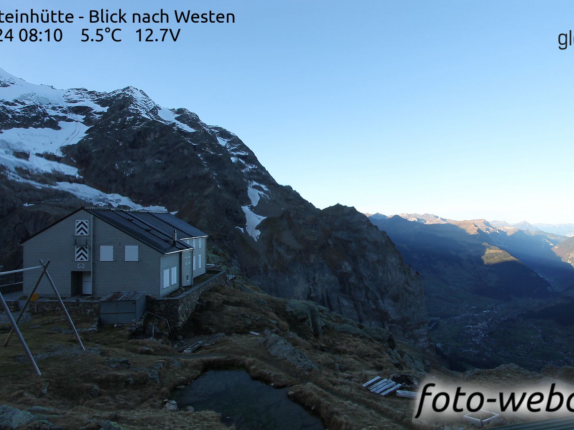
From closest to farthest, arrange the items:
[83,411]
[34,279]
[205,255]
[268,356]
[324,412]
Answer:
[83,411], [324,412], [268,356], [34,279], [205,255]

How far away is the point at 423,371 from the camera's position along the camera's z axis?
2227 inches

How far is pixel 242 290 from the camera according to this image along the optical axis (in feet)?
160

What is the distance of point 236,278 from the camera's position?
55.7m

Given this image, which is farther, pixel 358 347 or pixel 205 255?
pixel 205 255

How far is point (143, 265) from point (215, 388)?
563 inches

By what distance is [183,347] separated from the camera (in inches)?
1061

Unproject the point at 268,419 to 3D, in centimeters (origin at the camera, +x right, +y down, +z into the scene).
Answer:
(-83, 1005, 1755)

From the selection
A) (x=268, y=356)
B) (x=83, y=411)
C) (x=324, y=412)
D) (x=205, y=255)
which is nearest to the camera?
(x=83, y=411)

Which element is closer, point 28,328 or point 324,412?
point 324,412

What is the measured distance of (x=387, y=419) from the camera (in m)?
16.2

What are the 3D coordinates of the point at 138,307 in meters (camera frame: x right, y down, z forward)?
(-11.24, 7.12, 28.47)

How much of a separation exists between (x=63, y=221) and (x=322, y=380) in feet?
85.2

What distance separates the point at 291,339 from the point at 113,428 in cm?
1912

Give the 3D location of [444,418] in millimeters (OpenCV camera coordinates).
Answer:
(7170, 9254, 15546)

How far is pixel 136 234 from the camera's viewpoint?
3192 centimetres

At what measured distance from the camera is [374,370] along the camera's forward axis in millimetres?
25599

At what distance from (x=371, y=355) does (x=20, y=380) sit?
2681 centimetres

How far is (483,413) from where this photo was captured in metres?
15.3

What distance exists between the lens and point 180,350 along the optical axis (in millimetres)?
26134

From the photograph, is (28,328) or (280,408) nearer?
(280,408)

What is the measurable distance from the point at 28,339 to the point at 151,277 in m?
9.17

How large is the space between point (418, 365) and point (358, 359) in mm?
36174
